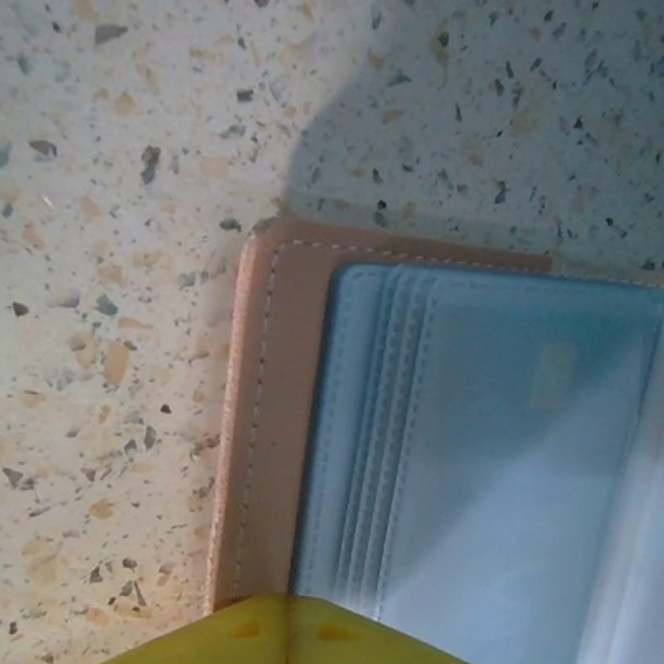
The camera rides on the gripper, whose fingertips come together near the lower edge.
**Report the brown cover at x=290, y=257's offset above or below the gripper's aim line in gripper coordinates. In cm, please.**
5.1 cm up.

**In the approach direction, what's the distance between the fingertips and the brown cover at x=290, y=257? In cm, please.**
~1.4 cm.

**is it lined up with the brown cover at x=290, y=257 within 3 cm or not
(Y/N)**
N.

